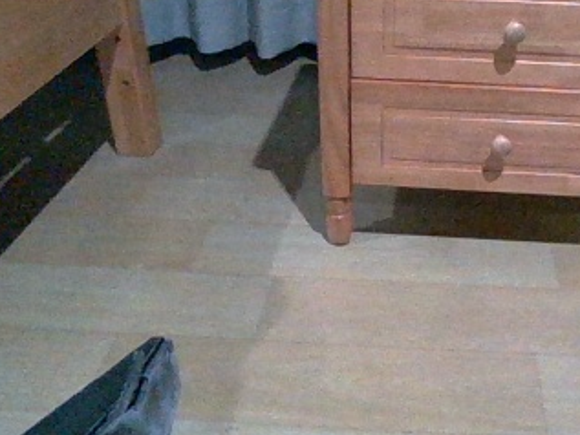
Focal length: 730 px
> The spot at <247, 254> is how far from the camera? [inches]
39.9 in.
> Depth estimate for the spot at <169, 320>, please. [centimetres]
90.0 cm.
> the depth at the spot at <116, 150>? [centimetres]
129.1 cm.
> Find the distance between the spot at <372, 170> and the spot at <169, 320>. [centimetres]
30.6 cm.
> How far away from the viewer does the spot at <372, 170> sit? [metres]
0.919 m.
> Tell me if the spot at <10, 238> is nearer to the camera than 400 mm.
No.
